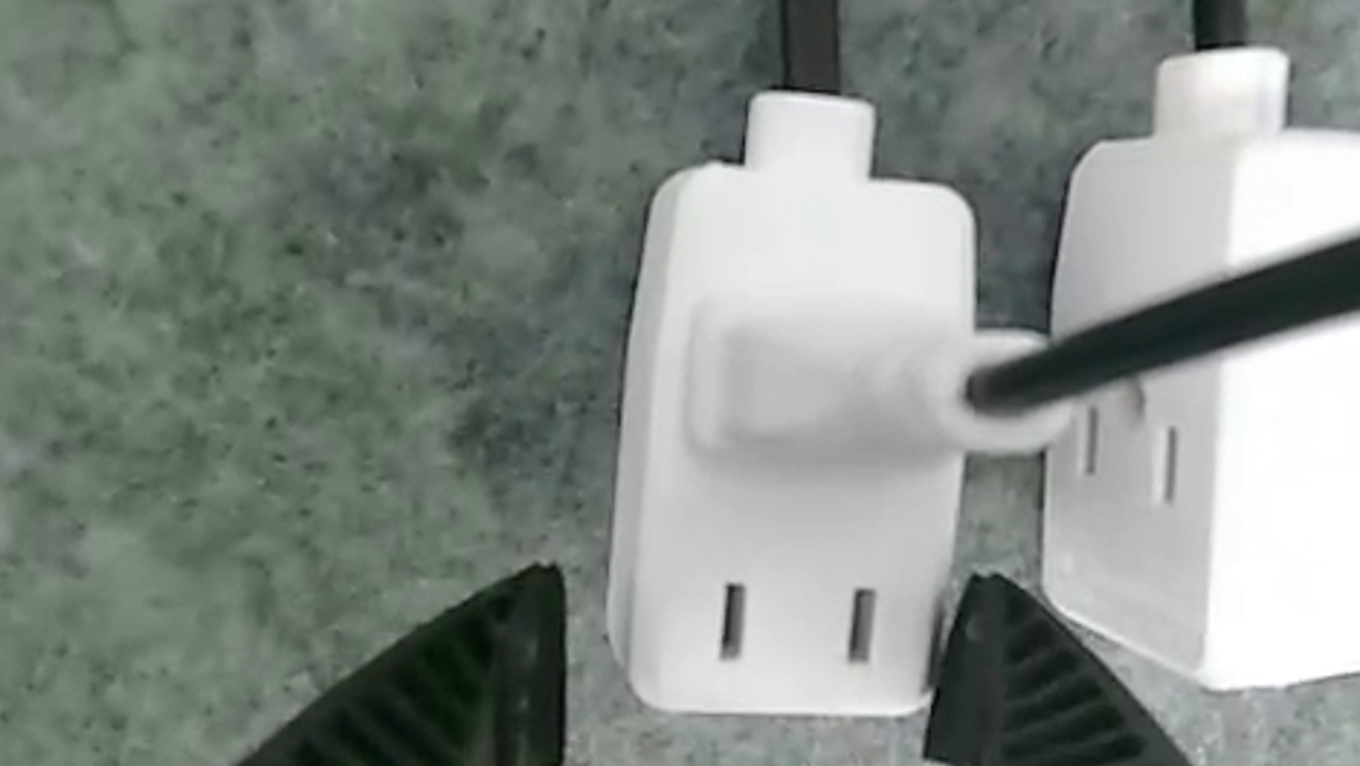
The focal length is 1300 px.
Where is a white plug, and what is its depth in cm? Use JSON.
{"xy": [804, 346], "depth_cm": 11.7}
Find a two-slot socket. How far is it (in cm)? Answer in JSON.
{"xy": [732, 593], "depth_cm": 12.5}
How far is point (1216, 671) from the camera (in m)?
0.119
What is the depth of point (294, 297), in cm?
12.8
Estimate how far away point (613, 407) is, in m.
0.135
